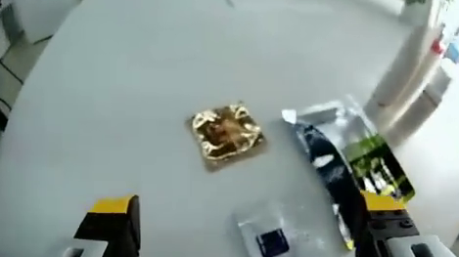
If a robot used the gold packet at 225,135's position as its estimate of where the silvery-green pouch is, which way would that estimate be off in the image, right or left?
Left
Would moving the silvery-green pouch a bit to the right, as the camera sees it, bring it sideways closer to the gold packet at 225,135?
No
